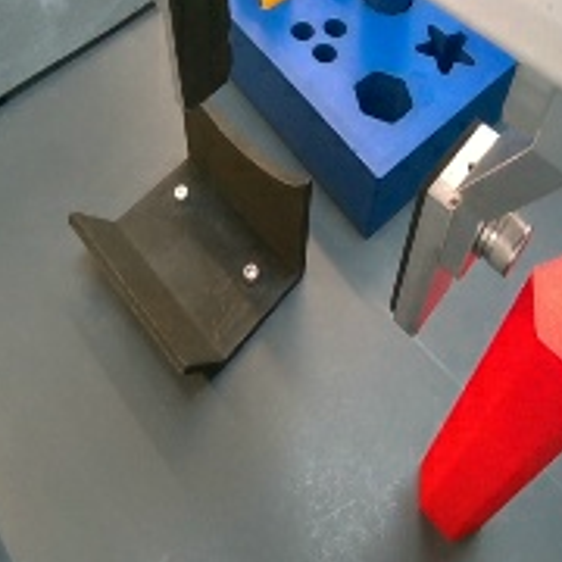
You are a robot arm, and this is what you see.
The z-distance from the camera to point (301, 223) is 30.4cm.
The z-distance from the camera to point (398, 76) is 36.2cm.
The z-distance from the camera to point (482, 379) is 20.2cm.
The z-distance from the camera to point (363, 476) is 28.7cm.
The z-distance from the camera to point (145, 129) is 40.3cm.
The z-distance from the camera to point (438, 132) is 34.2cm.
